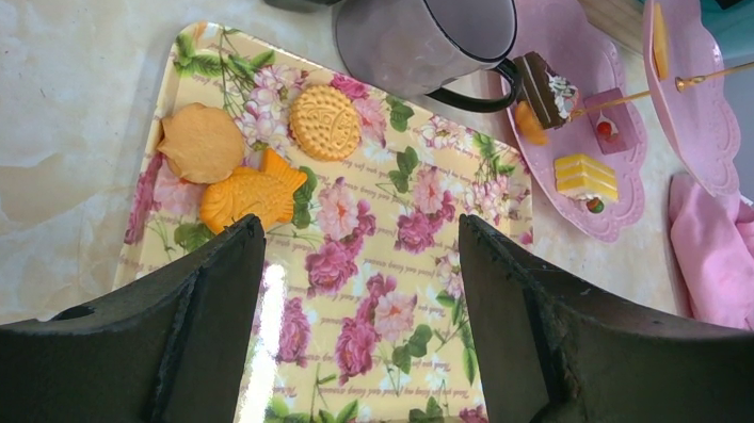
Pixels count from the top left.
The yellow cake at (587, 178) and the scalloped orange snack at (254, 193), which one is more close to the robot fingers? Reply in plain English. The jaws are nearer to one of the yellow cake at (587, 178) and the scalloped orange snack at (254, 193), namely the scalloped orange snack.
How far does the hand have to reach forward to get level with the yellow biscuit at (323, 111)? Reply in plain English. The forward distance from the fingertips along the approach axis to the yellow biscuit at (323, 111) is 12.5cm.
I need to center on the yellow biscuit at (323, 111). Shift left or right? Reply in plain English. To reach the yellow biscuit at (323, 111), the hand has to go left.
